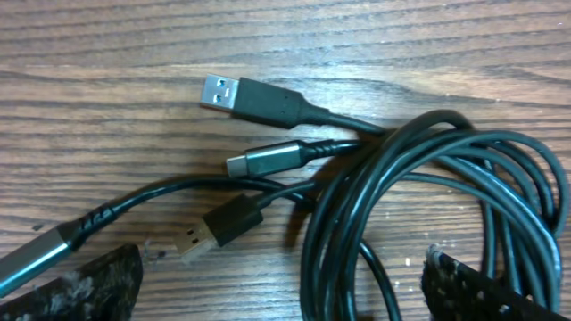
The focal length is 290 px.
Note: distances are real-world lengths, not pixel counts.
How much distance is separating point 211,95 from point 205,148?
2.1 cm

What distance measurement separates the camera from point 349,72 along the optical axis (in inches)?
4.74

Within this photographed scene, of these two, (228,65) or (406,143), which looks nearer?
(406,143)

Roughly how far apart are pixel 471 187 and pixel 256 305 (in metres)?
0.100

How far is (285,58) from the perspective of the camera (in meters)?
0.118

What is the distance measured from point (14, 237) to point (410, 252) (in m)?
0.158

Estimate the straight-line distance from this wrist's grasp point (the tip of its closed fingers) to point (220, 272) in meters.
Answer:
0.036

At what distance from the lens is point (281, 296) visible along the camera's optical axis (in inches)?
4.73

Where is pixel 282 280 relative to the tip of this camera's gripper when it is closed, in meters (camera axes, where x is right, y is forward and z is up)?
(-0.001, 0.025, -0.016)

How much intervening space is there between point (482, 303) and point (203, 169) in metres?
0.097

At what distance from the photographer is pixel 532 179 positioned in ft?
0.386

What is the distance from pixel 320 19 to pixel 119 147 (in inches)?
3.75

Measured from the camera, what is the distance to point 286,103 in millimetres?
111

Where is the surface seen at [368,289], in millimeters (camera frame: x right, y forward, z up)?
(36, 124, -55)

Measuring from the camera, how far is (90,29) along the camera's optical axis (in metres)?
0.110

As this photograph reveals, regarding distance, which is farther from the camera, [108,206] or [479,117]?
[479,117]

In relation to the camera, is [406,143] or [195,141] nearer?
[406,143]

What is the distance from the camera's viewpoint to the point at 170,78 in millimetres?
113

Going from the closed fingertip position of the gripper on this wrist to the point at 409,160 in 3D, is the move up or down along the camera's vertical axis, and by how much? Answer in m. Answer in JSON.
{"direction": "up", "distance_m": 0.034}

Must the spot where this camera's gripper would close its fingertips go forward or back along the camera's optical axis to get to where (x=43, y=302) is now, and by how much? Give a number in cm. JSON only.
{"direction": "back", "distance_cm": 3.6}

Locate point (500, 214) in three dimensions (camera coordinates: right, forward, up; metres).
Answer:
(0.091, 0.123, -0.023)

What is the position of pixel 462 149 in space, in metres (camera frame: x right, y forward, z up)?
(0.066, 0.108, 0.005)

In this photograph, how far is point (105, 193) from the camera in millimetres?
112

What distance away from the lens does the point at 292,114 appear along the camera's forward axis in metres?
0.111

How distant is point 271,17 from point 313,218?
81mm
